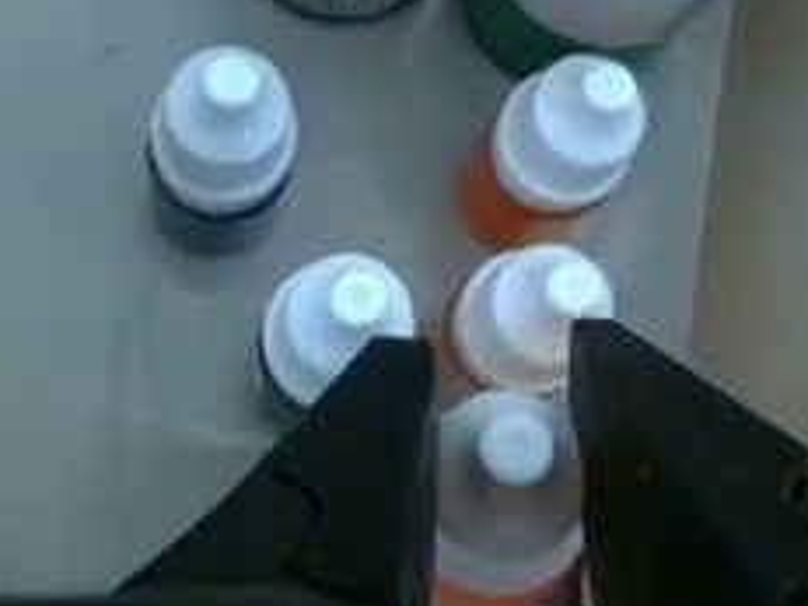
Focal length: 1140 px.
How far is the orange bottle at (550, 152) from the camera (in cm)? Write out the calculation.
Actual size ~ 1.6 cm
Opposite edges: (499, 118), (610, 192)
Size in pixels = sqrt((610 - 499)**2 + (192 - 118)**2) = 133 px
Distance from the camera = focal length * actual size / size in pixels = 1140 * 1.6 / 133 = 13.7 cm
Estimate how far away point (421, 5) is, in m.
0.182
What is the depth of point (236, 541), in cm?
6.4
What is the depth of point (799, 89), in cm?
15.5
